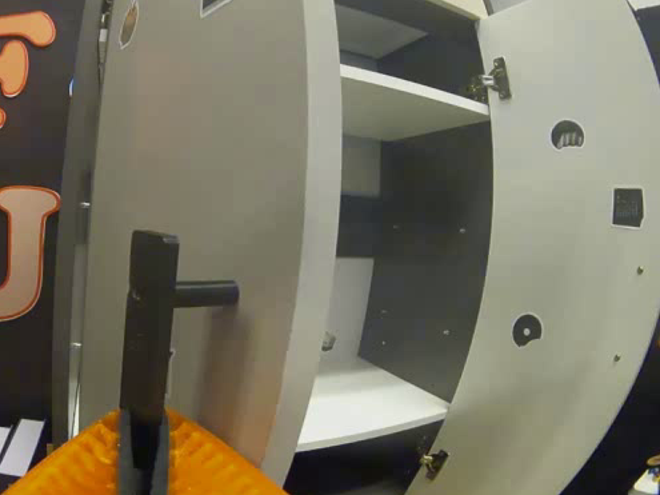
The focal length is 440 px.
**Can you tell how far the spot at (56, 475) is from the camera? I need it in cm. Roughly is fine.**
8 centimetres

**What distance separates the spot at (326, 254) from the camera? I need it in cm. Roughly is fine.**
11 centimetres

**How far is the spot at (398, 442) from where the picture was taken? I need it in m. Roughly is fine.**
0.66 metres

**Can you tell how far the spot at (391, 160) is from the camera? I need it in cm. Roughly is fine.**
76 centimetres

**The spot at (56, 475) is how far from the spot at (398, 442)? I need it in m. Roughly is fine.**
0.68 metres

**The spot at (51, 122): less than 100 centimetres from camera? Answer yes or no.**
Yes

